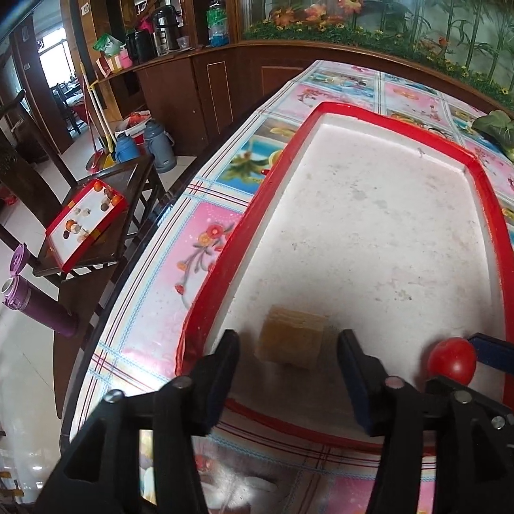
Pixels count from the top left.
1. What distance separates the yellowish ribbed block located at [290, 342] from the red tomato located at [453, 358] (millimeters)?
Approx. 85 mm.
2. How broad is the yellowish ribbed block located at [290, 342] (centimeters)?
Approx. 2.8 cm.
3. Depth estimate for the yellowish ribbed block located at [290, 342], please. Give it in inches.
Approx. 4.2 in.
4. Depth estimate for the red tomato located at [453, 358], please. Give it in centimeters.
Approx. 9.8 cm.
